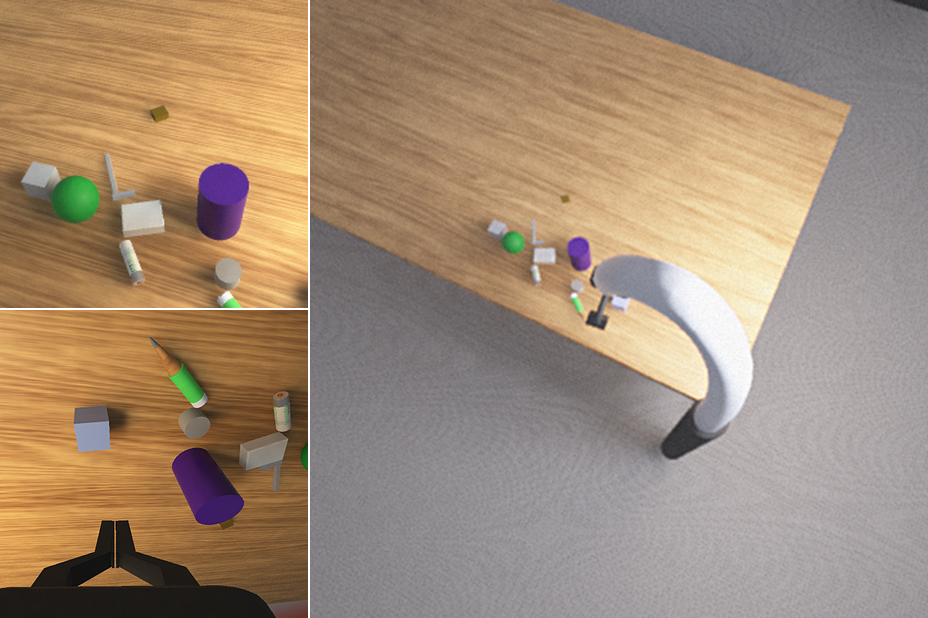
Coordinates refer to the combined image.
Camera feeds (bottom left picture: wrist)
closest between the marker at pixel (181, 377) and the block at pixel (262, 450)	the marker
distance camera to pixel (258, 329)	8.2 inches
distance from camera to the hex key at pixel (275, 472)	13.9 inches
3D distance between the block at pixel (262, 450) and the cube at pixel (92, 429)	8.5 inches
